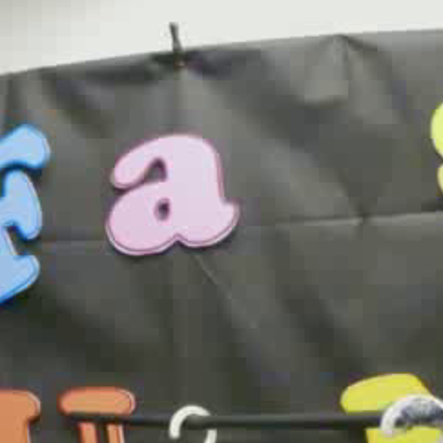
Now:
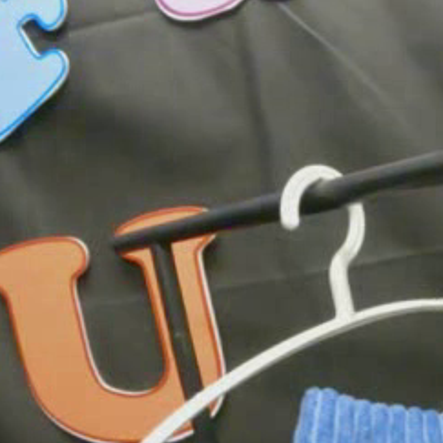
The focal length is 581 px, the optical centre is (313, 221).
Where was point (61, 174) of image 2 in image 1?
[23, 346]
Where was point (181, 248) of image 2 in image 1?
[108, 427]
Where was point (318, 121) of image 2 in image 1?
[211, 344]
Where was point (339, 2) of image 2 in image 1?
[238, 257]
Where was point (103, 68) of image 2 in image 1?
[64, 276]
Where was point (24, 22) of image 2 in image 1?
[8, 226]
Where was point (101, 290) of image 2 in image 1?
[46, 432]
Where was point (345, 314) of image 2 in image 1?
out of view
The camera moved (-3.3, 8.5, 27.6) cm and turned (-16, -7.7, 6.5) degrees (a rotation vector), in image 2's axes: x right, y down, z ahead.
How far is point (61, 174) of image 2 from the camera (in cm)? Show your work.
In image 1: (23, 346)
Lens distortion: too large to triangulate
Estimated depth ≈ 60.2 cm
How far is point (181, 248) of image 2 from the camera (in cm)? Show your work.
In image 1: (108, 427)
Lens distortion: too large to triangulate
Estimated depth ≈ 57.0 cm
